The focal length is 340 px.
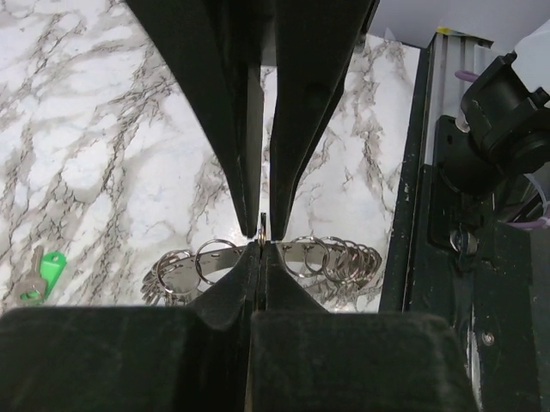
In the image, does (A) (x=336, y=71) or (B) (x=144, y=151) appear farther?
(B) (x=144, y=151)

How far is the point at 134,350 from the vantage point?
0.031m

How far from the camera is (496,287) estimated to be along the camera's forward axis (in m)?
0.341

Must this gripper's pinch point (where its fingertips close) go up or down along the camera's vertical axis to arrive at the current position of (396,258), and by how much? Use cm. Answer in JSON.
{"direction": "down", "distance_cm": 3.2}

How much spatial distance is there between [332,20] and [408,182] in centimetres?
35.6

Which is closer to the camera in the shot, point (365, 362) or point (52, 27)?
point (365, 362)

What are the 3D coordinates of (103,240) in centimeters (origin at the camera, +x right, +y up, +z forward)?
(-16.7, -3.0, 32.2)

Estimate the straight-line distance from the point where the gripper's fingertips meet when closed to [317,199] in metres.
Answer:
0.231

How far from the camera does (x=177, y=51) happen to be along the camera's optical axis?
0.291 feet

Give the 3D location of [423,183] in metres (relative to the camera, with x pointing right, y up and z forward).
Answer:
(0.174, 0.032, 0.401)

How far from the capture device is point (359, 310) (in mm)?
318

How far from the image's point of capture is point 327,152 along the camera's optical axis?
0.407m

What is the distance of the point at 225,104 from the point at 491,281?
0.354 m

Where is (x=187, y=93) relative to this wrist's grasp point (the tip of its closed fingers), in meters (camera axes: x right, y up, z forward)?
(-0.021, 0.054, -0.047)

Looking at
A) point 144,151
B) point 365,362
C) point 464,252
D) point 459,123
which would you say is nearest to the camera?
point 365,362

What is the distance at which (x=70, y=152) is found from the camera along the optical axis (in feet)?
1.202

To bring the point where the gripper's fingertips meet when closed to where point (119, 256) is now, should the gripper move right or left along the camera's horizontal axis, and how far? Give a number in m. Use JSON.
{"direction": "left", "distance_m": 0.142}

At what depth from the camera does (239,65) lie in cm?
11.1

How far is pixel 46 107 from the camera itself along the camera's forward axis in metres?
0.393

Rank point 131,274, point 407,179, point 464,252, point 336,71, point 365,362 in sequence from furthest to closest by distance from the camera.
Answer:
point 407,179 > point 464,252 > point 131,274 > point 336,71 > point 365,362

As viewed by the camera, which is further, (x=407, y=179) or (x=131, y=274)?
(x=407, y=179)

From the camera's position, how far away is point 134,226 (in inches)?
13.10

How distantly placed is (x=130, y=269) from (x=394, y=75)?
1.442 ft

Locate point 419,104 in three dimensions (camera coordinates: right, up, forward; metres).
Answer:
(0.200, 0.149, 0.470)

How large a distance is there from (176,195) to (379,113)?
285mm

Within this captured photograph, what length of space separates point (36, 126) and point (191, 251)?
240mm

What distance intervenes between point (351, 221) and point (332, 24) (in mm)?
300
